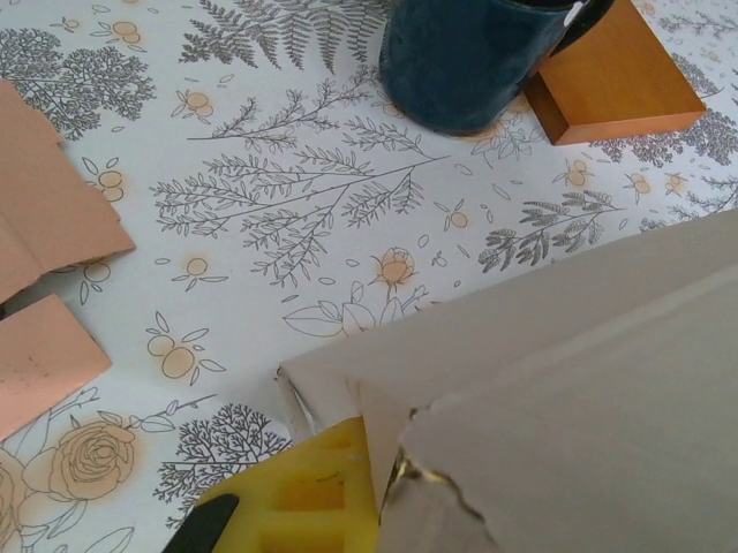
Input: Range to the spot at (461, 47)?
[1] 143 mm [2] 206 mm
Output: 2
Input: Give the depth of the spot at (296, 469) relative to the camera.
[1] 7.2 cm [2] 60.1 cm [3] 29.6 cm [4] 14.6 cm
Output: 1
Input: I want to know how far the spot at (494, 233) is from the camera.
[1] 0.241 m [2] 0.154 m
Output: 1
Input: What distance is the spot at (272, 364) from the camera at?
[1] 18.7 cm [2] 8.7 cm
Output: 1
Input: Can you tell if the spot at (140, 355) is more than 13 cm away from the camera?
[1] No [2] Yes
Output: 2
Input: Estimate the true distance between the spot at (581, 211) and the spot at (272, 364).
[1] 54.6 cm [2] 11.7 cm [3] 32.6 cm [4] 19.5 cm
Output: 4
